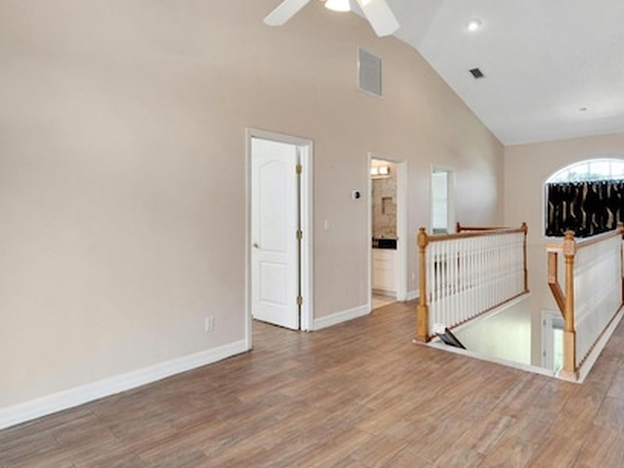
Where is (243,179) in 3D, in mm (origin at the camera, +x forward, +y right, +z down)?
(3704, -615, -503)

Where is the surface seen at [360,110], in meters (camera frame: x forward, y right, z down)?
(4.88, 0.60, -1.50)

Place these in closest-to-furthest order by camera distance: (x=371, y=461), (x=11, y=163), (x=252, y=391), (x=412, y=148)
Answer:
(x=371, y=461)
(x=11, y=163)
(x=252, y=391)
(x=412, y=148)

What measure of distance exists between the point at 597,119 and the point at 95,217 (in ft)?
25.6

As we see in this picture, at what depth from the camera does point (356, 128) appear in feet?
15.8

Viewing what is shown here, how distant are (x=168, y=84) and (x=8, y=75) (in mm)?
1011

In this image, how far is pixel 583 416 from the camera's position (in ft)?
8.27

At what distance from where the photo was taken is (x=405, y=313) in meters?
5.11

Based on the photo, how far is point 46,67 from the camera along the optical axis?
104 inches

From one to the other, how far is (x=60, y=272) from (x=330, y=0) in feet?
7.91

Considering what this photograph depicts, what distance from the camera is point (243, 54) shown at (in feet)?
11.9

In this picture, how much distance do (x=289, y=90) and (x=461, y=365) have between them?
117 inches

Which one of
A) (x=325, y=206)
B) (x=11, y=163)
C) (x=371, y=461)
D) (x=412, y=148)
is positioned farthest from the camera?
(x=412, y=148)

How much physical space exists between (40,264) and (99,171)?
71 cm

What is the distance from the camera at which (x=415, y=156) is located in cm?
584

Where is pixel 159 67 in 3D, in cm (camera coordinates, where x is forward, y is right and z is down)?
(313, -117, -128)

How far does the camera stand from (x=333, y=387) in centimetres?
304

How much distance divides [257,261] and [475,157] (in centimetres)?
480

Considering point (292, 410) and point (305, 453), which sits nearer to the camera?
point (305, 453)

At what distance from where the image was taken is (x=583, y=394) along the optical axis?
2815 millimetres

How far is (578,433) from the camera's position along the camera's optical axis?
2341 millimetres

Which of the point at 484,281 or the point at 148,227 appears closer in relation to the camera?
the point at 148,227

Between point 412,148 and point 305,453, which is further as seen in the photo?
point 412,148
